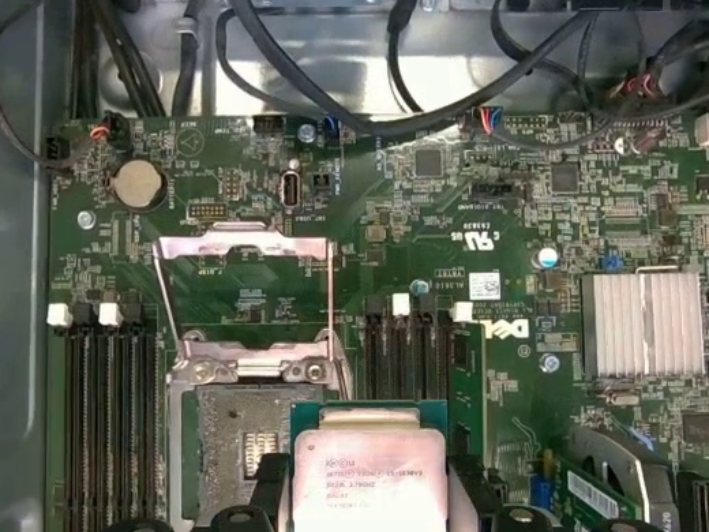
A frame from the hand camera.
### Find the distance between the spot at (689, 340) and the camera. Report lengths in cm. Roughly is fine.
Roughly 22 centimetres.

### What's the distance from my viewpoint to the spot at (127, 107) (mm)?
Approximately 244 millimetres.

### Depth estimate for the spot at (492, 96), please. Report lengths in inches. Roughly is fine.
It's about 9 inches away.

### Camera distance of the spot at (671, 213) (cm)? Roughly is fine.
23 centimetres, roughly.

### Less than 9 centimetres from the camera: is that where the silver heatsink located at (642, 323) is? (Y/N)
N

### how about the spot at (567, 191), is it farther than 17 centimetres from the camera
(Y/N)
Y

